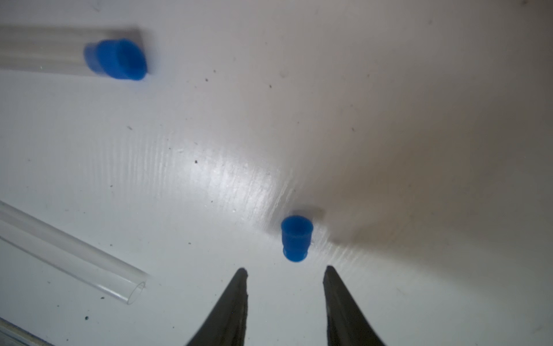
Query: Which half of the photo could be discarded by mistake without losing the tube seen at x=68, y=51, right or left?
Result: Right
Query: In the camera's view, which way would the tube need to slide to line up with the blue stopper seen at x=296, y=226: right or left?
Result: Right
